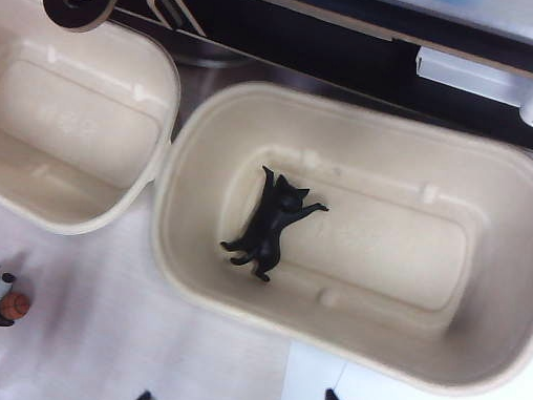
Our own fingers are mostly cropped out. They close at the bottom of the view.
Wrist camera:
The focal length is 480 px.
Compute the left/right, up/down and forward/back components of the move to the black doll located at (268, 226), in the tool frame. Left: 5 millimetres, down: 62 millimetres, forward: 155 millimetres
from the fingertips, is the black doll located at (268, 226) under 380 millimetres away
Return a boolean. True
